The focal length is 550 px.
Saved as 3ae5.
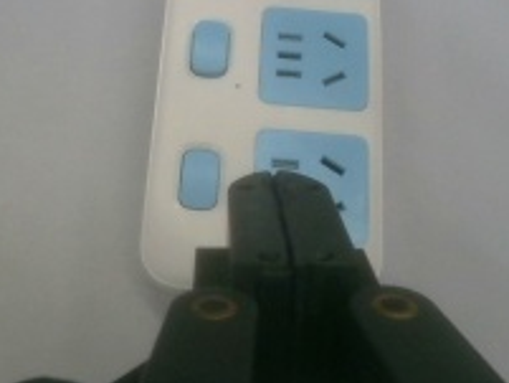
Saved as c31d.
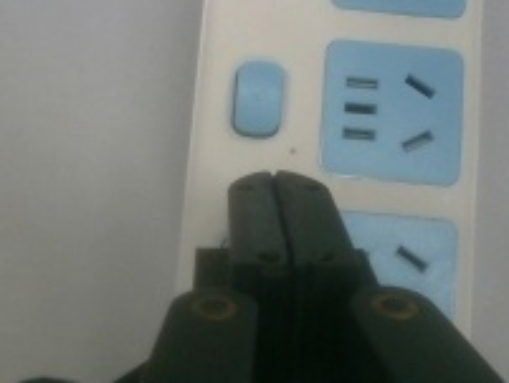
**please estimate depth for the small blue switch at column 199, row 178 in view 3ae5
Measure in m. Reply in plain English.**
The distance from the camera to the small blue switch at column 199, row 178 in view 3ae5 comes out to 0.163 m.

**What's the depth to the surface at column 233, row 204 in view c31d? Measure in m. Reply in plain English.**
Measured from the camera, the surface at column 233, row 204 in view c31d is 0.097 m away.

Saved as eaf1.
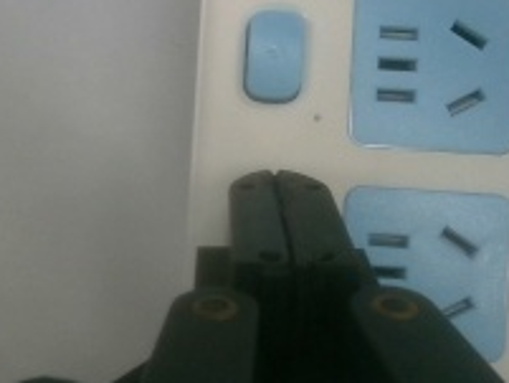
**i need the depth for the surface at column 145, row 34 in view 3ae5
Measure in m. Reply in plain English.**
From where the picture was taken, the surface at column 145, row 34 in view 3ae5 is about 0.204 m away.

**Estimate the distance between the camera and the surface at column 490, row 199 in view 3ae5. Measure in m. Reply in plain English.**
As far as I can tell, the surface at column 490, row 199 in view 3ae5 is 0.202 m from the camera.

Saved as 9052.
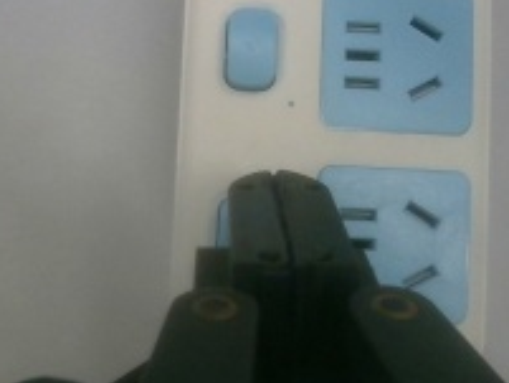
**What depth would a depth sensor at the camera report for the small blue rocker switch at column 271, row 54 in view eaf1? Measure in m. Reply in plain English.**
Looking through the camera, the small blue rocker switch at column 271, row 54 in view eaf1 is about 0.112 m away.

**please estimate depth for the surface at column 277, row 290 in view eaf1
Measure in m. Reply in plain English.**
The surface at column 277, row 290 in view eaf1 is at a depth of 0.077 m.

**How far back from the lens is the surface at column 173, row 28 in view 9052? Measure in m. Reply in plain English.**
The z-distance from the camera to the surface at column 173, row 28 in view 9052 is 0.153 m.

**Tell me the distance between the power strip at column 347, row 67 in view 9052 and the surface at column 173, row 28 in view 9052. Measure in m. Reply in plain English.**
From the power strip at column 347, row 67 in view 9052 to the surface at column 173, row 28 in view 9052 it is 0.055 m.

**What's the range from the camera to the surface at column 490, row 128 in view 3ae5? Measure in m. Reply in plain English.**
The distance between the lens and the surface at column 490, row 128 in view 3ae5 is 0.209 m.

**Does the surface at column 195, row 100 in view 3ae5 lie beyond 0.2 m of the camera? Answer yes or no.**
No

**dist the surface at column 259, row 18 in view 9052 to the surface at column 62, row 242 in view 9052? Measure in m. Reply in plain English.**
The actual distance between the surface at column 259, row 18 in view 9052 and the surface at column 62, row 242 in view 9052 is close to 0.079 m.

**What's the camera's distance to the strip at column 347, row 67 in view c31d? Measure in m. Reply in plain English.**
The distance from the camera to the strip at column 347, row 67 in view c31d comes out to 0.138 m.

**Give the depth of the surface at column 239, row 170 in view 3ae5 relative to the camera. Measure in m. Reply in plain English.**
The range from the camera to the surface at column 239, row 170 in view 3ae5 is 0.165 m.

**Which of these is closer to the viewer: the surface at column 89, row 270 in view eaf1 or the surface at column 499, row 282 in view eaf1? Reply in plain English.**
Between the surface at column 89, row 270 in view eaf1 and the surface at column 499, row 282 in view eaf1, the one closer to the camera is the surface at column 499, row 282 in view eaf1.

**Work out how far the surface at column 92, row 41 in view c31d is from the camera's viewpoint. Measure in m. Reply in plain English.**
Looking through the camera, the surface at column 92, row 41 in view c31d is about 0.164 m away.

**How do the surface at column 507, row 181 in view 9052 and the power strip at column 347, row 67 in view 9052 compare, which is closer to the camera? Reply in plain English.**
Of the surface at column 507, row 181 in view 9052 and the power strip at column 347, row 67 in view 9052, nearest the camera position is the power strip at column 347, row 67 in view 9052.

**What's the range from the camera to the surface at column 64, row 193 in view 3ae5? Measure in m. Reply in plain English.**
The depth of the surface at column 64, row 193 in view 3ae5 is 0.186 m.

